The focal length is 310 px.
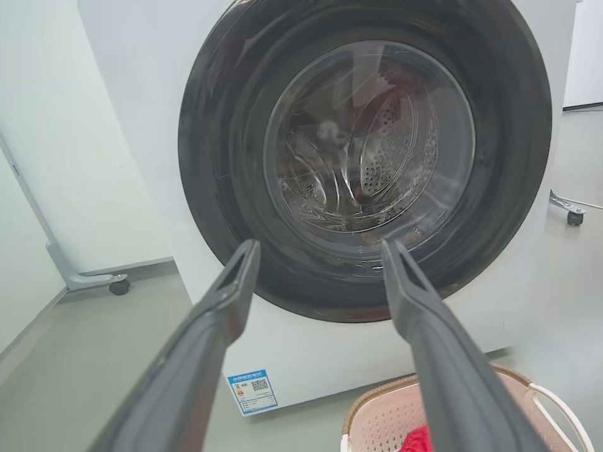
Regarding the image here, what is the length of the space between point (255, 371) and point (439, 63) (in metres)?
0.560

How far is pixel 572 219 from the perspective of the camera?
1.070m

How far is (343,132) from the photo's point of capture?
43.4 centimetres

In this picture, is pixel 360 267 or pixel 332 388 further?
pixel 332 388

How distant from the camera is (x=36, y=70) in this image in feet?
2.899

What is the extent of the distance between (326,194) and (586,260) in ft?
3.197

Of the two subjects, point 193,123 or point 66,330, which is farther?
point 66,330

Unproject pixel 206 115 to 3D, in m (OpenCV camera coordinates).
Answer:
(-0.106, -0.124, 0.354)

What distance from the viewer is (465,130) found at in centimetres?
42.7

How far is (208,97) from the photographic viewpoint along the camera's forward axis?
347mm

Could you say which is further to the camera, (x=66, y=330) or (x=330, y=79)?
(x=66, y=330)

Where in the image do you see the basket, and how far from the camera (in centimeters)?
(380, 414), 46.5 centimeters

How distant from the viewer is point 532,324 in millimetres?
704

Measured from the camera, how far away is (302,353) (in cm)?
54.0

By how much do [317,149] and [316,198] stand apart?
0.073 meters

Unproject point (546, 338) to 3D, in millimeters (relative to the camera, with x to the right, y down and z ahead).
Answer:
(581, 266, 666)

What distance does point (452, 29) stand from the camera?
34.5 cm

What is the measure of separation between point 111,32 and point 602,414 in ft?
3.151
